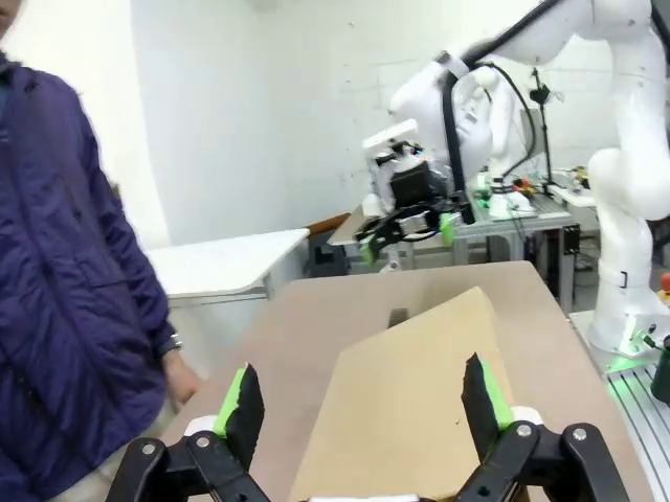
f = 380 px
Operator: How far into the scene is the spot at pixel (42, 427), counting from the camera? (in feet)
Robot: 1.1
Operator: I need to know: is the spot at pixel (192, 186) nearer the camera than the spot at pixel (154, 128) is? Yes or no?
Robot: no
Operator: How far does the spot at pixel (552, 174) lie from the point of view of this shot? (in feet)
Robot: 6.8
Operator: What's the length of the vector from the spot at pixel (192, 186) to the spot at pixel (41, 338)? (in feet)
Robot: 6.2
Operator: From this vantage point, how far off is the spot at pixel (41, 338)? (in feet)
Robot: 1.1
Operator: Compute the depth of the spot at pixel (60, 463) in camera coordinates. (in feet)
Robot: 1.2
